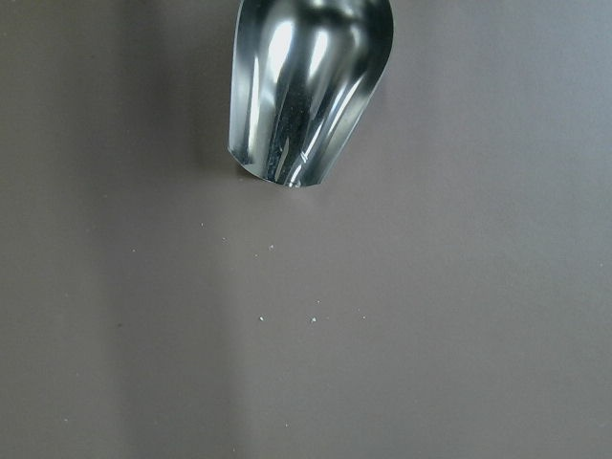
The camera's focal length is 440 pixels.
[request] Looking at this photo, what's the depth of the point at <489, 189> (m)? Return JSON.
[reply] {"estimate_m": 0.323}
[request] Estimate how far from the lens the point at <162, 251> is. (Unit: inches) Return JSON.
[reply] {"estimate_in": 12.8}
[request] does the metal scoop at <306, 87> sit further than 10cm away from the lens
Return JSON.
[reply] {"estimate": true}
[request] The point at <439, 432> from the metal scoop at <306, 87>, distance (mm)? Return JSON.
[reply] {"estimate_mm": 280}
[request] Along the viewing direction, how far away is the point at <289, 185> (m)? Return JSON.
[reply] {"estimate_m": 0.307}
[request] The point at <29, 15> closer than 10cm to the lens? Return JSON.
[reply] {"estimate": false}
